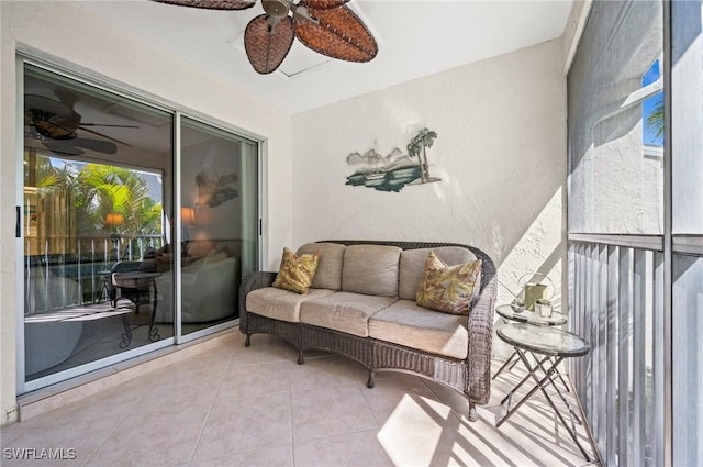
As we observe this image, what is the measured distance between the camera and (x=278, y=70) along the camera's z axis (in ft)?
8.76

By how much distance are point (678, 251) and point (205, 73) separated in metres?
3.47

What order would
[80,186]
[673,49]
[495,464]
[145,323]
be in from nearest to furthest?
[673,49], [495,464], [80,186], [145,323]

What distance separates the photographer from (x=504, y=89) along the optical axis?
2422mm

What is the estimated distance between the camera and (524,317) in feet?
5.90

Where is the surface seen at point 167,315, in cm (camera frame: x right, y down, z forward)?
(-171, 77, 250)

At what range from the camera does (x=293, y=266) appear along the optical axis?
2.76m

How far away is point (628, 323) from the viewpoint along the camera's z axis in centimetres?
111

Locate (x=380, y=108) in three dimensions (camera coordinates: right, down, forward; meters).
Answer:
(0.33, -1.42, 3.05)

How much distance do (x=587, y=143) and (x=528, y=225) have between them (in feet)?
2.55

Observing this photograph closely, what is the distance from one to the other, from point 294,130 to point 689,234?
3694mm

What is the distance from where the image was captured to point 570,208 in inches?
83.1

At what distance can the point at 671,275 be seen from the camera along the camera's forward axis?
0.81 metres

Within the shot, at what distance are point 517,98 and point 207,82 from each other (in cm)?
294

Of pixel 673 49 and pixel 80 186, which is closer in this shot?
pixel 673 49

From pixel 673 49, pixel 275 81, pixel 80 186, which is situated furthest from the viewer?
pixel 275 81

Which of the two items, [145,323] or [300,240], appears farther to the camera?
[300,240]

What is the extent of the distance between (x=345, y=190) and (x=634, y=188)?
98.6 inches

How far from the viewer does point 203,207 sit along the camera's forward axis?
9.07ft

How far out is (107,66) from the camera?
200 centimetres

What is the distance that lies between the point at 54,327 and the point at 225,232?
1.47 meters

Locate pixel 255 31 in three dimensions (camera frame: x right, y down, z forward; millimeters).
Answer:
(-572, -1203, 1603)

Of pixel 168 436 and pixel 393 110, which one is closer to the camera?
pixel 168 436
